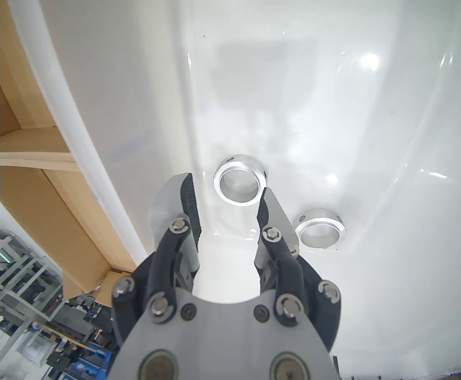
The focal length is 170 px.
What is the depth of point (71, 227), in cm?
28.7
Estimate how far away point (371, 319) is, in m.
0.270
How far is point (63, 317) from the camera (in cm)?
276.7
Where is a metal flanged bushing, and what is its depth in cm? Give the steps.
Position in the image: (240, 177)
Opposite edges: (229, 203), (251, 157)
Apparent size = √((251 - 229)² + (203 - 157)²) = 51 px
Actual size ≈ 5.0 cm
Distance from the camera = focal length · actual size / apparent size = 170 · 5.0 / 51 = 16.7 cm
